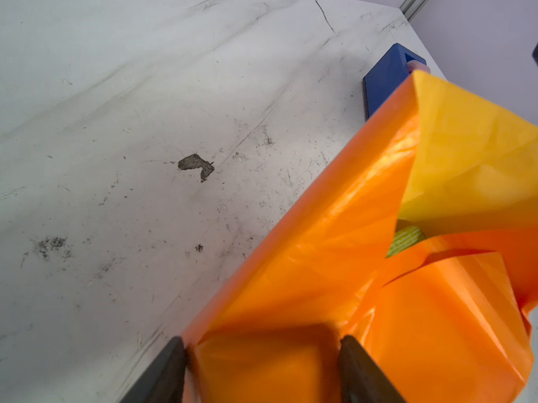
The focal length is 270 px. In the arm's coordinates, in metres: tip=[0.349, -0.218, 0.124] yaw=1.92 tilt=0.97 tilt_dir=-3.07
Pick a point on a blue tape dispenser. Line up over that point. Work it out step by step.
Blue tape dispenser: at (384, 75)
Spot straight below the gripper: (264, 352)
Error right in the image ≈ 0.218 m
Error up in the image ≈ 0.318 m
Image right, in the arm's axes = (cos(yaw), sin(yaw)) = (cos(1.92), sin(1.92)) = (-0.342, 0.940)
Image up, in the arm's axes = (-sin(yaw), cos(yaw)) = (-0.940, -0.342)
Move = error right * image right + error up * image up = 0.218 * (-0.342, 0.940) + 0.318 * (-0.940, -0.342) = (-0.373, 0.096) m
New position = tip + move = (0.349, -0.218) + (-0.373, 0.096) = (-0.024, -0.122) m
Length of the move = sqrt((-0.373)^2 + 0.096^2) = 0.385 m
Lined up before the move (within 0.02 m)? 0.385 >= 0.02, so no
